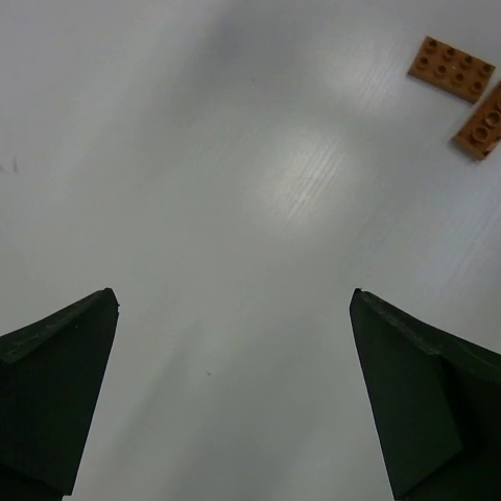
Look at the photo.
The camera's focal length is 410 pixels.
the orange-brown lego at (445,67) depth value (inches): 13.3
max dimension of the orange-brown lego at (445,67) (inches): 2.4
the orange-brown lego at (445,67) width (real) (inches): 1.3
